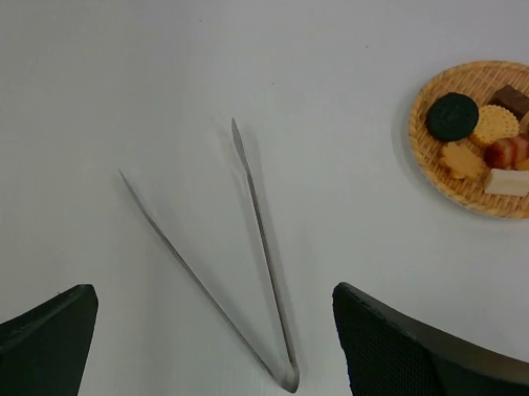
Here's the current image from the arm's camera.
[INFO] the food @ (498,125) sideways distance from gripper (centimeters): 29 right
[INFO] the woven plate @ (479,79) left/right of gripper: right
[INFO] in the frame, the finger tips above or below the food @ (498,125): below
